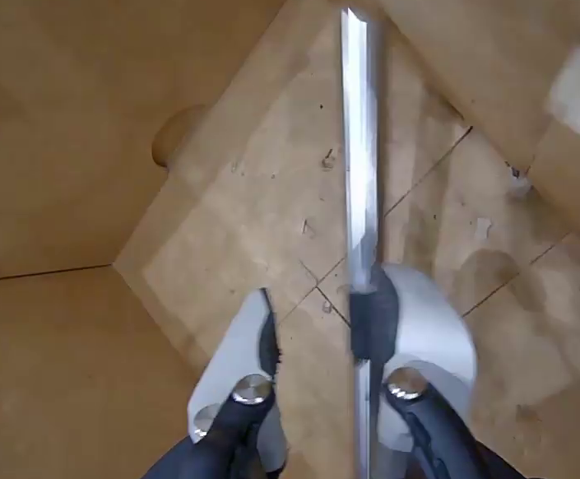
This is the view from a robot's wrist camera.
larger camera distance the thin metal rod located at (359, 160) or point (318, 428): point (318, 428)
